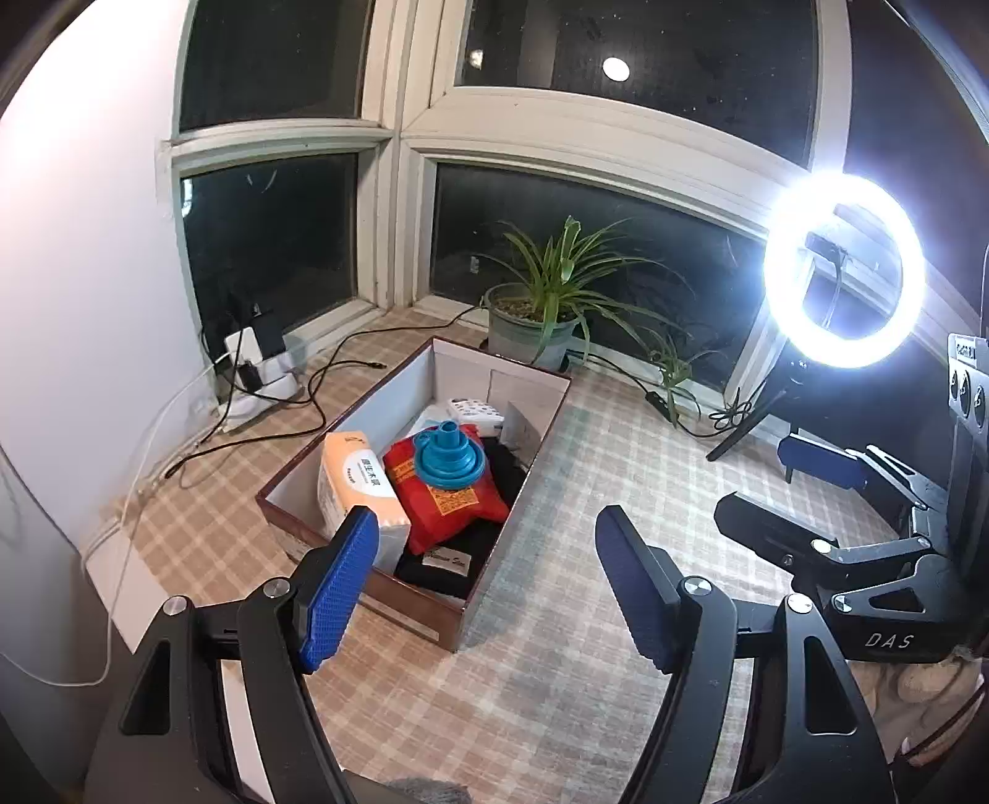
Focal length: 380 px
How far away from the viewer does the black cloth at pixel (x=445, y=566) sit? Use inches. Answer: Roughly 11.8 in
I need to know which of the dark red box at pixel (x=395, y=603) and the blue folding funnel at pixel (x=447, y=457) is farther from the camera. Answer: The blue folding funnel
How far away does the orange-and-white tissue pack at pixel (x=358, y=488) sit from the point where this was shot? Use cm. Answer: Roughly 26.9 cm
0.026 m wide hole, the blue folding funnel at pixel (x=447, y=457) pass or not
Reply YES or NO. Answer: NO
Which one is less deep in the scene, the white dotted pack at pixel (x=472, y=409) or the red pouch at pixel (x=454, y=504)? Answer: The red pouch
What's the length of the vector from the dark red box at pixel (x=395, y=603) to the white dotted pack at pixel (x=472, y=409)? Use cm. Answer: Roughly 24.9 cm
